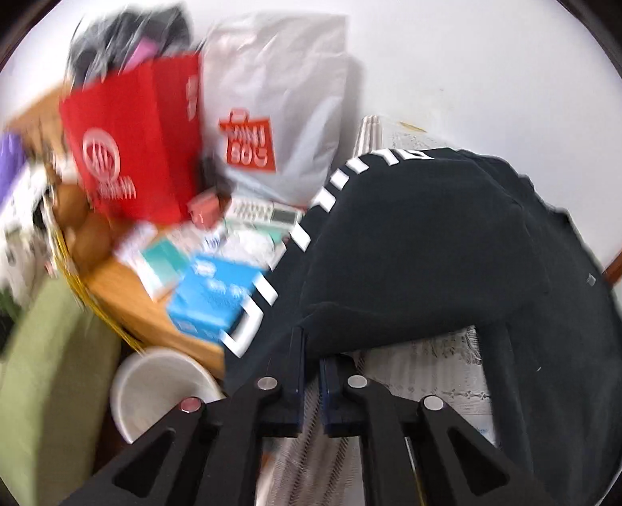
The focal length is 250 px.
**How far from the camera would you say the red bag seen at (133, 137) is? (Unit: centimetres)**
24.5

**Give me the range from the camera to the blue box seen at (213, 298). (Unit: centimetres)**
25.1

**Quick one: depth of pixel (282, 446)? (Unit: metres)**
0.094

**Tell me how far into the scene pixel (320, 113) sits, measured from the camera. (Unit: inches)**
13.3

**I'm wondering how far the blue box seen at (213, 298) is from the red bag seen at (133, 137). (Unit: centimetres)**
24.9

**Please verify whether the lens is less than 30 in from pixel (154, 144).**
yes

